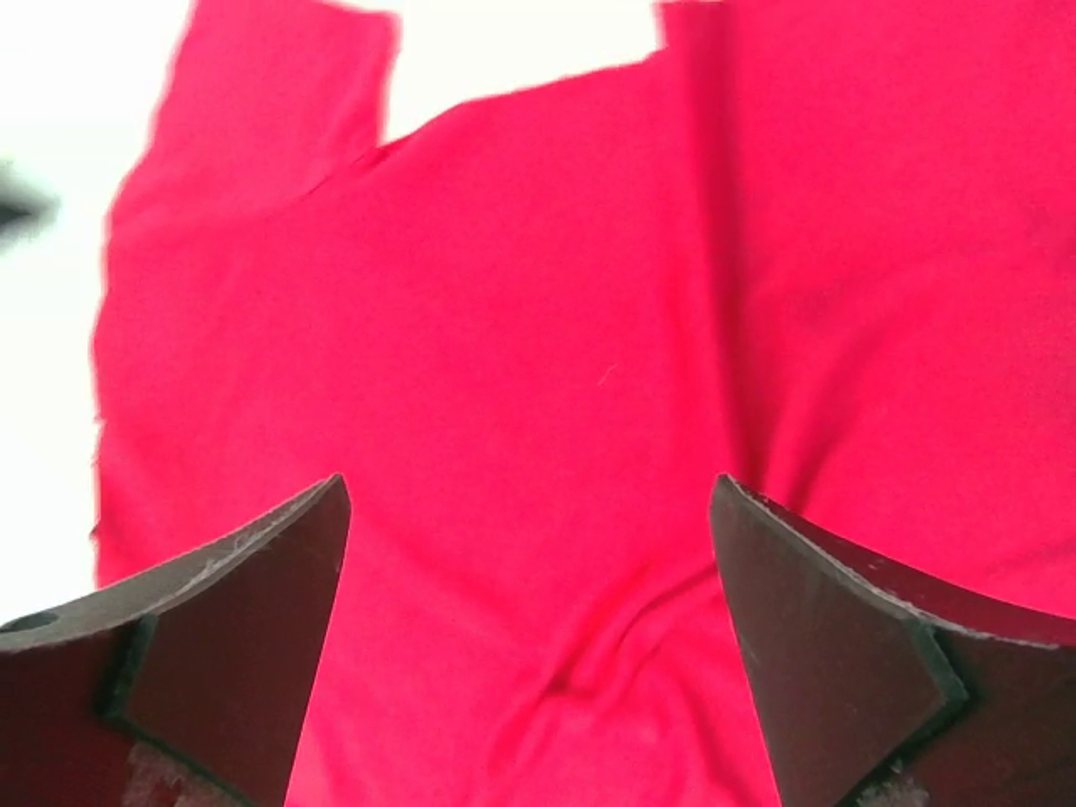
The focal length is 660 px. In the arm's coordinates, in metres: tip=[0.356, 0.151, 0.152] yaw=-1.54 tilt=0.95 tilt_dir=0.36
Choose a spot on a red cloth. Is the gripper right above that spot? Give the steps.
Red cloth: pixel (764, 253)
Spot straight below the gripper: (666, 458)
Gap right in the picture ~ 0.040 m
Gap up in the picture ~ 0.082 m
Picture right, in the arm's axes = (cos(yaw), sin(yaw)) = (cos(-1.54), sin(-1.54)) = (0.031, -1.000)
Picture up, in the arm's axes = (-sin(yaw), cos(yaw)) = (1.000, 0.031)
Move = gap right * picture right + gap up * picture up = 0.040 * (0.031, -1.000) + 0.082 * (1.000, 0.031) = (0.083, -0.037) m
Goal = tip + move = (0.356, 0.151) + (0.083, -0.037) = (0.439, 0.114) m
Distance to move = sqrt(0.083**2 + (-0.037)**2) = 0.091 m
Lined up (within 0.02 m)? 0.091 >= 0.02, so no
